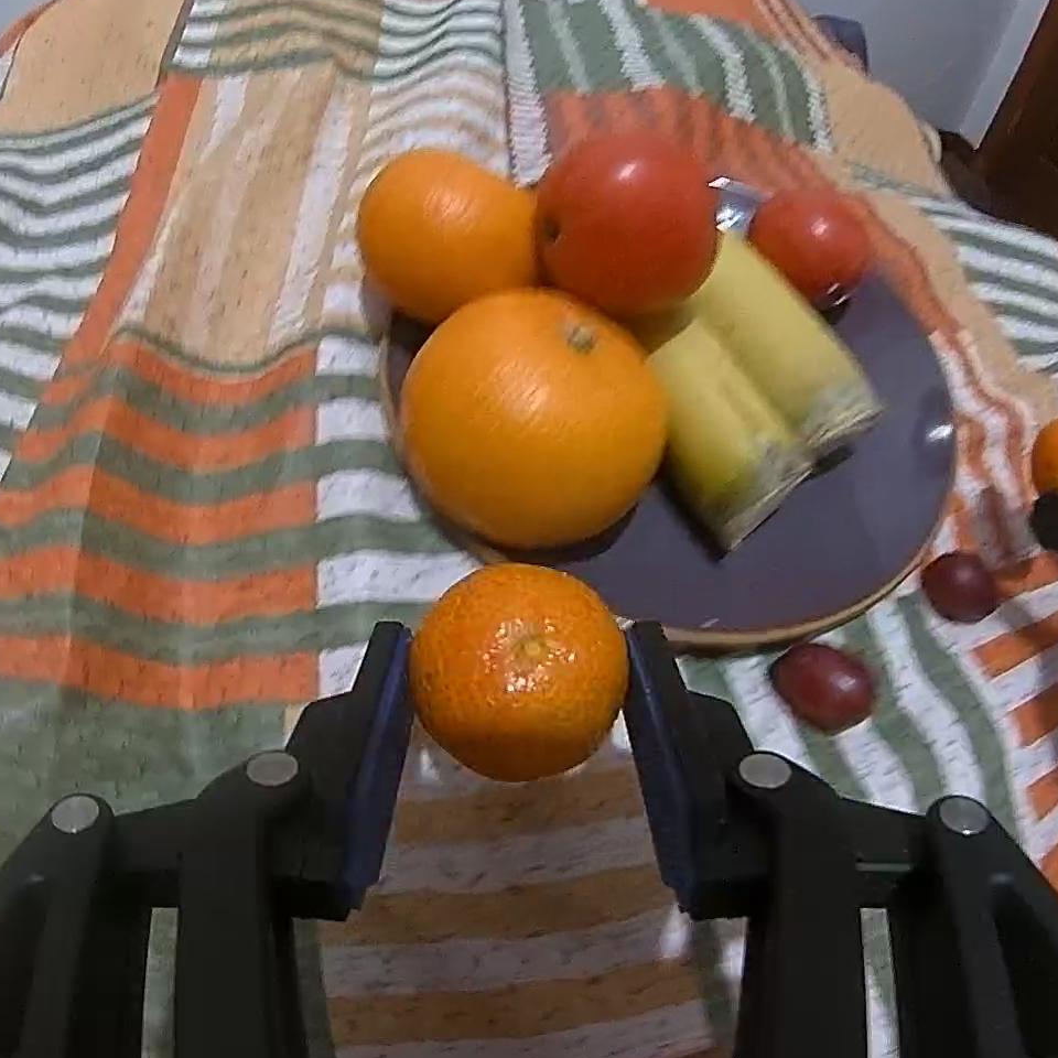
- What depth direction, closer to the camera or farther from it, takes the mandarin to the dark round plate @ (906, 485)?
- farther
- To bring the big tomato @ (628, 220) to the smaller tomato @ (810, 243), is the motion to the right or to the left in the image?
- right
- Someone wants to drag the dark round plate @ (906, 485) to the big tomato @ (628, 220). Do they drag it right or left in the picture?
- left
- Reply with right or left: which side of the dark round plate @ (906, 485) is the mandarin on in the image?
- left
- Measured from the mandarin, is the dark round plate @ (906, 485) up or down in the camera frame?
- up
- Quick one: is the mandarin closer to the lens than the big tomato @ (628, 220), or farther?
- closer
